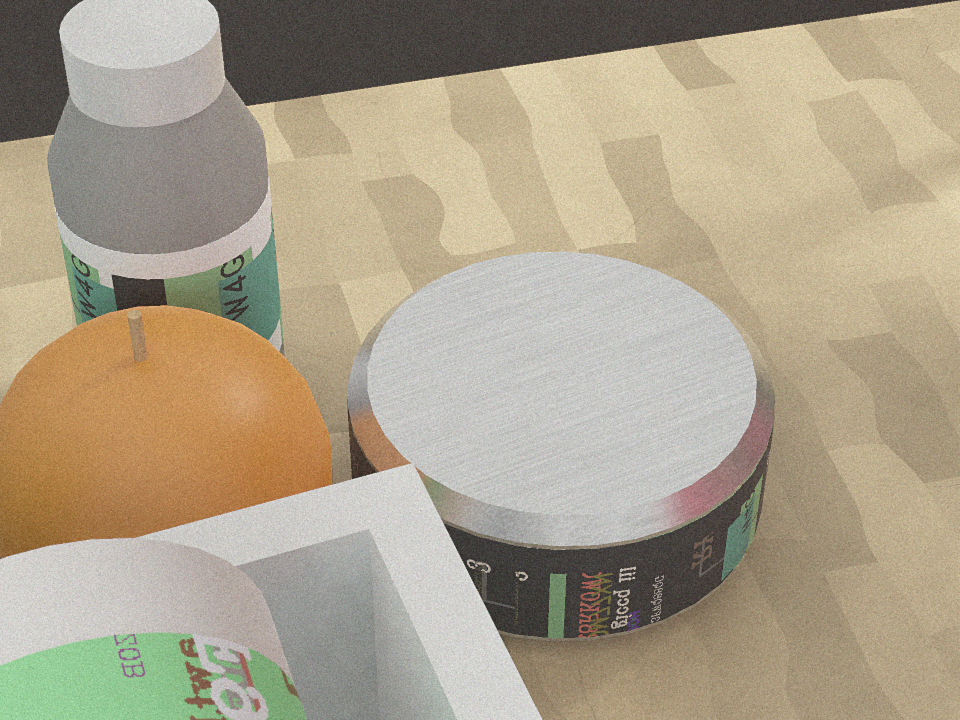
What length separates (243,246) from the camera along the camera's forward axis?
0.378 m

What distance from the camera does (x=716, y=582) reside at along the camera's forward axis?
0.371 m

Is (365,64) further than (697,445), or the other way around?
(365,64)

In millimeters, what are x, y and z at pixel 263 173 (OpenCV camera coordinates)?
(-43, -37, 378)

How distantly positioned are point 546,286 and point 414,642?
0.132 m

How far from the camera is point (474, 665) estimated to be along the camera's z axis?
0.269 metres

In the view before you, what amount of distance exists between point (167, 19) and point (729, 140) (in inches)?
7.17

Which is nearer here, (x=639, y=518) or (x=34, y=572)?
(x=34, y=572)

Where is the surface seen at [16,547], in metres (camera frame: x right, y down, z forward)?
(-0.083, 0.034, 0.338)

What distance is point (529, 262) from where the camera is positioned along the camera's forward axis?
0.400 m

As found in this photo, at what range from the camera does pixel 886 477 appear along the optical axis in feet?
1.318

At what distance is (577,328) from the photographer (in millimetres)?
384

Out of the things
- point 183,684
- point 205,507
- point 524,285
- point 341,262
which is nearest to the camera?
point 183,684

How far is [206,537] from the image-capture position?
0.942 ft

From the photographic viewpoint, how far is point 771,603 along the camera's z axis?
37.6 cm

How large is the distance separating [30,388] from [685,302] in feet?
0.440

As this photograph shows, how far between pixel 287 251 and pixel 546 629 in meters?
0.138
